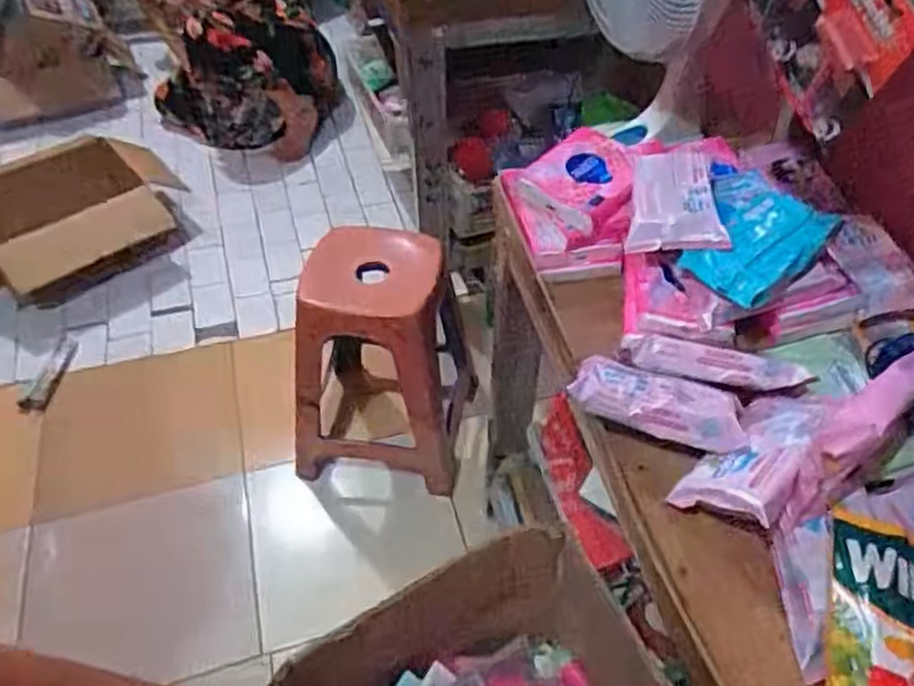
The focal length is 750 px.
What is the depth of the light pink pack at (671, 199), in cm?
84.5
